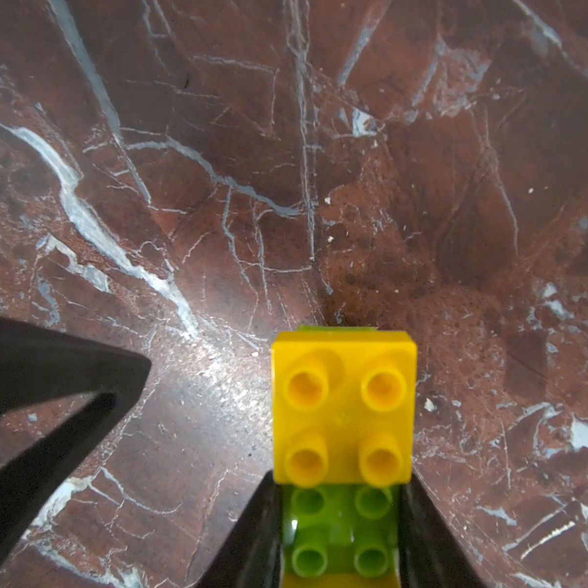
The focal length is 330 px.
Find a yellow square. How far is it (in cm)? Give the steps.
Location: (343, 378)
Edge pixels: (273, 407), (414, 407)
Size in the image = 414 - 273 = 141 px
True size ≈ 3.2 cm
Distance from the camera = focal length · true size / size in the image = 330 · 3.2 / 141 = 7.5 cm
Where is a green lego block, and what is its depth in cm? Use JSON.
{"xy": [340, 521], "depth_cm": 8.2}
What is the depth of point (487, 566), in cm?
17.2
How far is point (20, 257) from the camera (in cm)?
15.3
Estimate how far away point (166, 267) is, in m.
0.152
